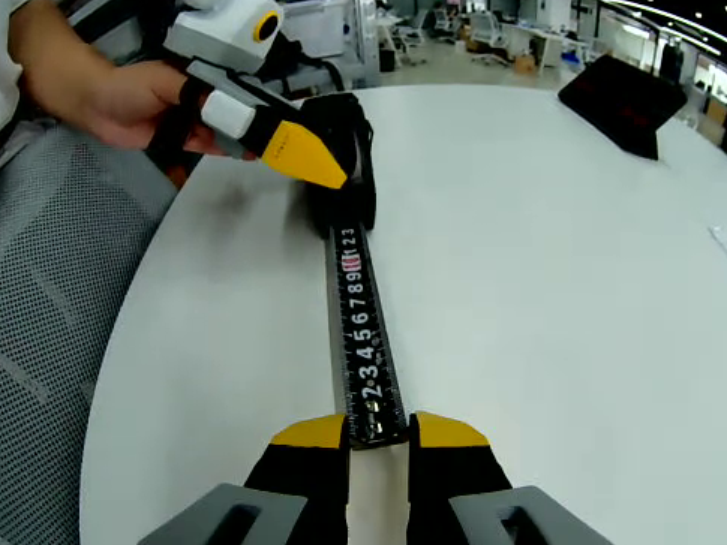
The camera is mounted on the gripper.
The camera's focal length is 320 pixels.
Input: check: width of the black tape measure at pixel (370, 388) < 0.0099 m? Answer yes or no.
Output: no
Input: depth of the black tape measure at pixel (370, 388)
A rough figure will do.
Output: about 0.12 m
